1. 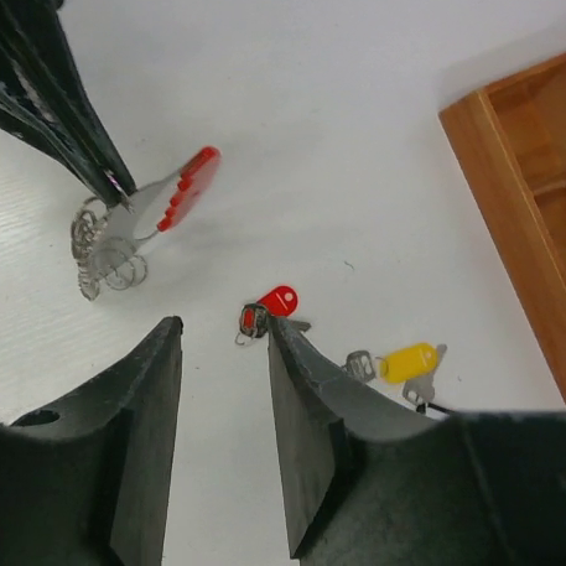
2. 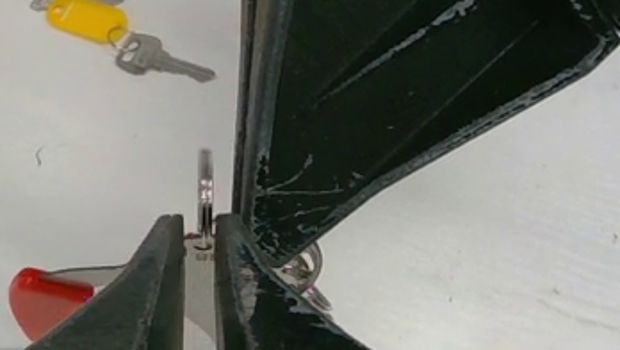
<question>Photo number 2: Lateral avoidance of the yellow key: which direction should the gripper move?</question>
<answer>right</answer>
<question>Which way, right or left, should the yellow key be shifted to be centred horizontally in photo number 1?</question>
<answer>left</answer>
